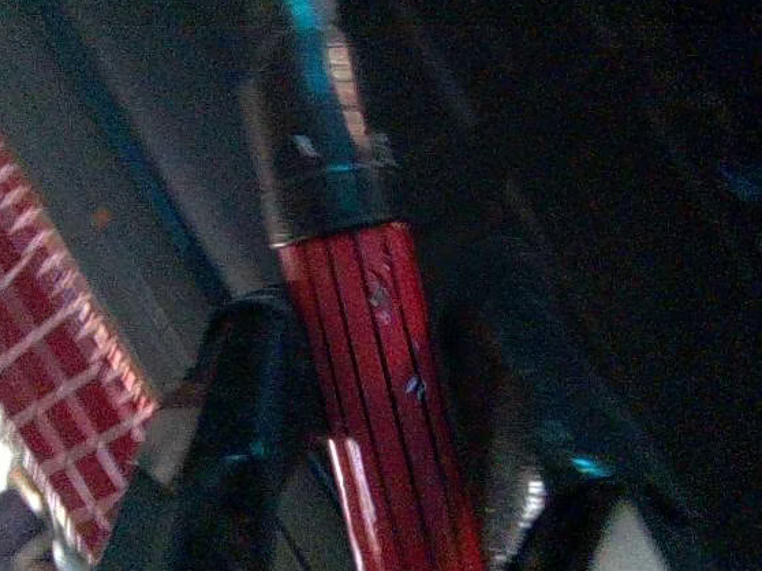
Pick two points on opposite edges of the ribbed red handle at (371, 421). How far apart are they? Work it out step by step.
Actual span ~ 1.8 cm
Endpoints: (330, 431), (442, 406)
Span in the image = sqrt((442 - 330)**2 + (431 - 406)**2) = 115 px
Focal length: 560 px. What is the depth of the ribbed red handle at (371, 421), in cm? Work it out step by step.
Depth = focal length * actual span / span in the image = 560 * 1.8 / 115 = 8.8 cm
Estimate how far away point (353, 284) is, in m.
0.081
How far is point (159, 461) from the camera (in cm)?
6.4
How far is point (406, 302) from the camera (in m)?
0.082
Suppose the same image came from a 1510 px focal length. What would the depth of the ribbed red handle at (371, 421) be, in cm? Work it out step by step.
Depth = focal length * actual span / span in the image = 1510 * 1.8 / 115 = 23.6 cm
